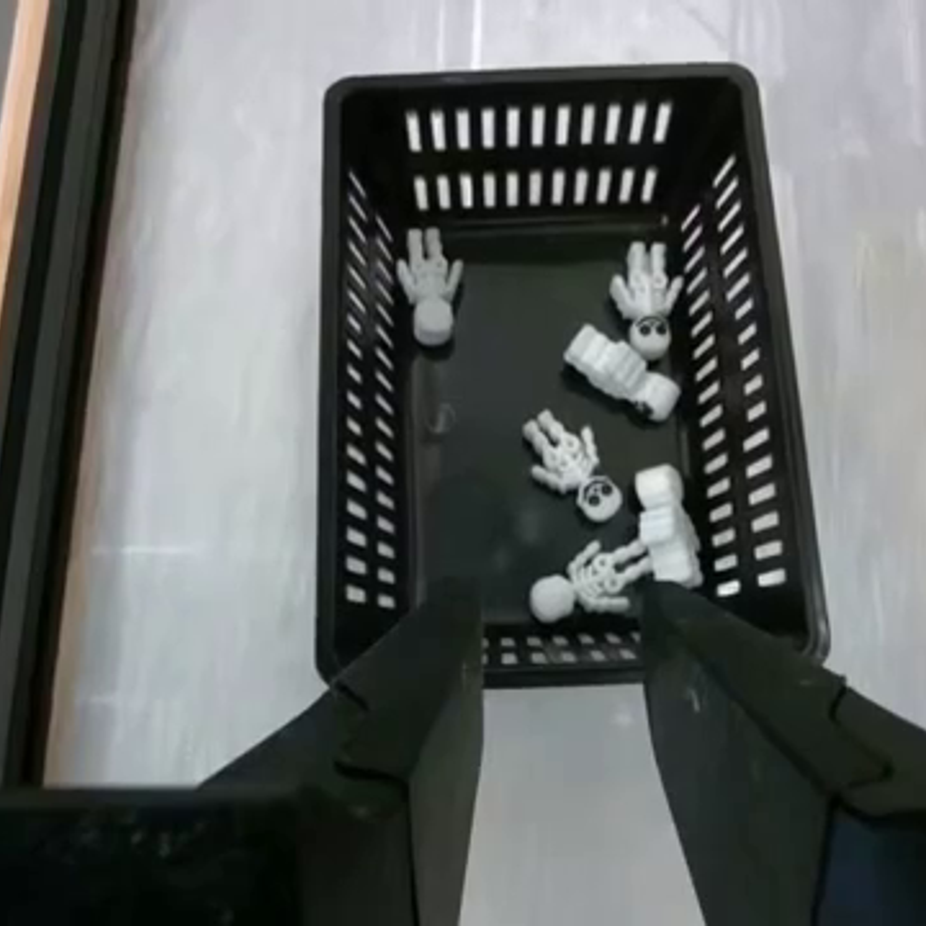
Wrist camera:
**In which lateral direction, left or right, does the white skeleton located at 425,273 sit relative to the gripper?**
left

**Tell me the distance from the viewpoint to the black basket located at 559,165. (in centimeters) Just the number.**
24.4

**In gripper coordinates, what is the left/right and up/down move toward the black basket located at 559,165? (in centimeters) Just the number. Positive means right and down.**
(1.0, -5.6)

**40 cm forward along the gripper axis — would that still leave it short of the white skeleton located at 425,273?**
no

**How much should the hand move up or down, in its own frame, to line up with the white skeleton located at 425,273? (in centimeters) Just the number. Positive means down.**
-2.6

